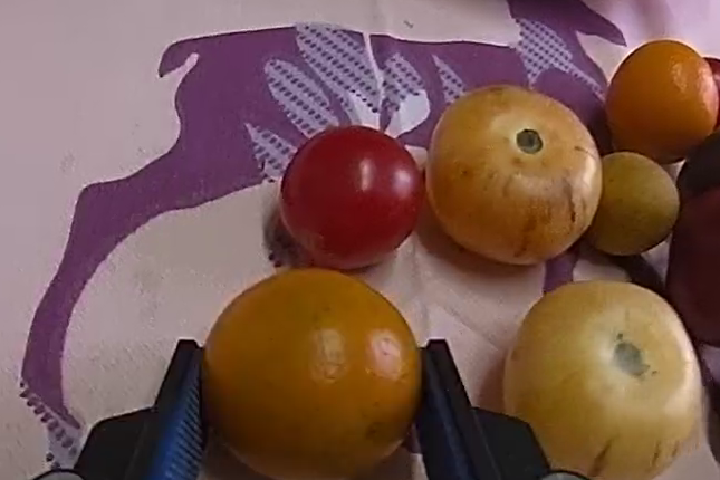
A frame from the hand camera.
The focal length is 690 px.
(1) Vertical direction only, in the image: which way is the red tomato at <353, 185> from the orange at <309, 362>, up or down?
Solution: up
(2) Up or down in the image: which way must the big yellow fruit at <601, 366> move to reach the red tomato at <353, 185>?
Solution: up
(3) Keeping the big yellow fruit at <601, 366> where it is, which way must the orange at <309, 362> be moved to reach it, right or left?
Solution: right
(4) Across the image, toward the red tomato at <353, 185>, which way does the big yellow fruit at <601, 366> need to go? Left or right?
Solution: left
